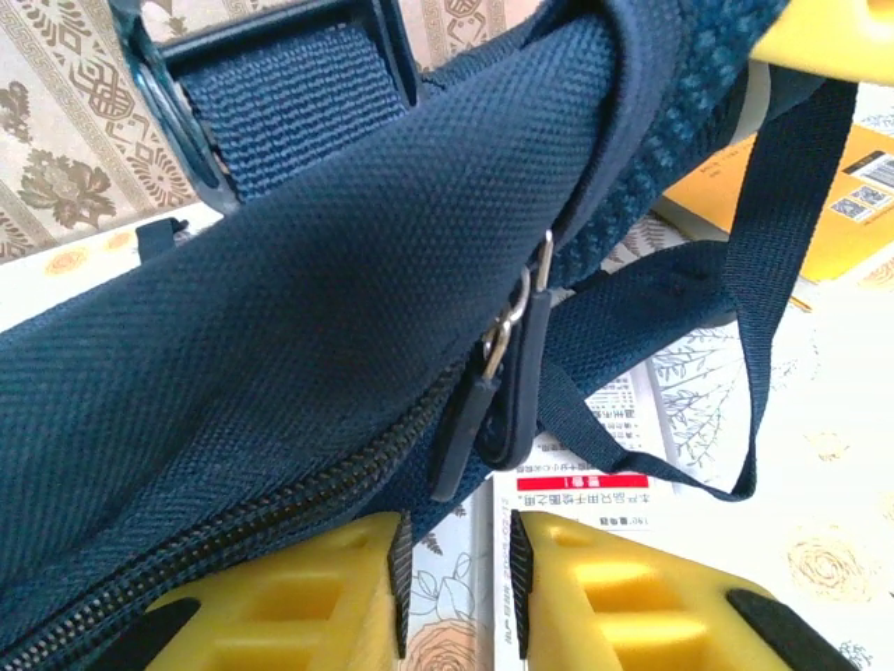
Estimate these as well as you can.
Question: If the orange book at <855, 227> and the strap buckle at <154, 63> were packed into a tray keeping their left-to-right order from the photo, which end would the orange book at <855, 227> go in, right or left?
Answer: right

Question: Which of the orange book at <855, 227> or the strap buckle at <154, 63> does not have the other one to its right, from the camera's view?
Answer: the orange book

Question: Would the strap buckle at <154, 63> lead if the strap buckle at <154, 63> and the orange book at <855, 227> got reeled in toward the camera together?
Answer: yes

Question: Were both items moved onto the same ray from the camera without changing their distances, which would be the occluder, the strap buckle at <154, 63> or the orange book at <855, 227>?
Answer: the strap buckle

